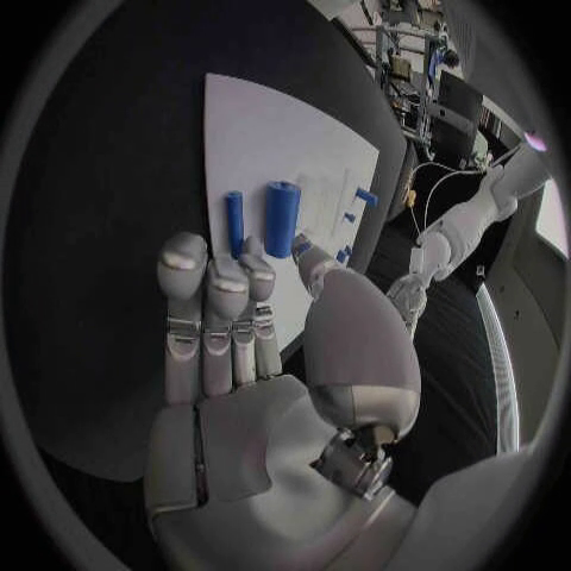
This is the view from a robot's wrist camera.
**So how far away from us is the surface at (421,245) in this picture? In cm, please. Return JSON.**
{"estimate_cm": 36.2}

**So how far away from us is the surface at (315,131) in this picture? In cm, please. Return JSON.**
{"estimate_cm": 15.8}

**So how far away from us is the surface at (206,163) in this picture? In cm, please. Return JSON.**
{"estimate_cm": 10.1}

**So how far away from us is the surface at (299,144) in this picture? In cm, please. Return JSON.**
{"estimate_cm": 15.3}

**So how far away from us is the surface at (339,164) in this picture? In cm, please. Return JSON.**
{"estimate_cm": 21.6}

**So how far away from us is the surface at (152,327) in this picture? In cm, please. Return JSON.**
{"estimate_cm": 12.7}

